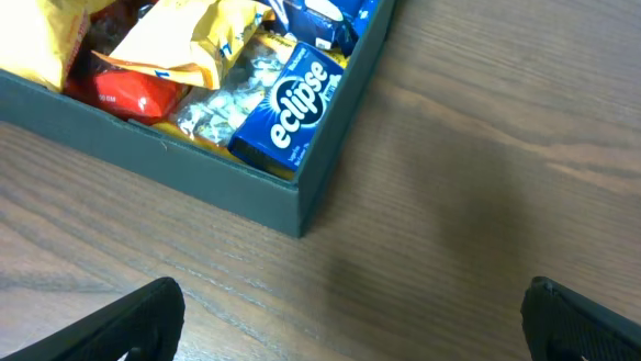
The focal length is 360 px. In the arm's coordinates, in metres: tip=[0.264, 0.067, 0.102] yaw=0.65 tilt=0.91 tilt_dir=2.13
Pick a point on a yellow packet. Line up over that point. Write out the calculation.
Yellow packet: pixel (181, 46)
Spot straight below the gripper: (324, 332)
Error right in the image ≈ -0.078 m
Error up in the image ≈ 0.121 m
Image right, in the arm's axes = (cos(yaw), sin(yaw)) = (cos(0.65), sin(0.65)) = (0.796, 0.605)
Image up, in the arm's axes = (-sin(yaw), cos(yaw)) = (-0.605, 0.796)
Move = error right × image right + error up × image up = -0.078 × (0.796, 0.605) + 0.121 × (-0.605, 0.796) = (-0.135, 0.049) m
Goal = tip + move = (0.264, 0.067) + (-0.135, 0.049) = (0.129, 0.116) m
Length of the move = √((-0.135)² + 0.049²) = 0.144 m
Lined up already (within 0.02 m)? 0.144 ≥ 0.02, so no
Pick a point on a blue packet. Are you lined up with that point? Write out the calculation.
Blue packet: pixel (271, 139)
Spot straight below the gripper: (324, 332)
Error right in the image ≈ -0.032 m
Error up in the image ≈ 0.081 m
Image right, in the arm's axes = (cos(yaw), sin(yaw)) = (cos(0.65), sin(0.65)) = (0.796, 0.605)
Image up, in the arm's axes = (-sin(yaw), cos(yaw)) = (-0.605, 0.796)
Move = error right × image right + error up × image up = -0.032 × (0.796, 0.605) + 0.081 × (-0.605, 0.796) = (-0.074, 0.045) m
Goal = tip + move = (0.264, 0.067) + (-0.074, 0.045) = (0.190, 0.112) m
Length of the move = √((-0.074)² + 0.045²) = 0.087 m
Lined up (within 0.02 m)? 0.087 ≥ 0.02, so no
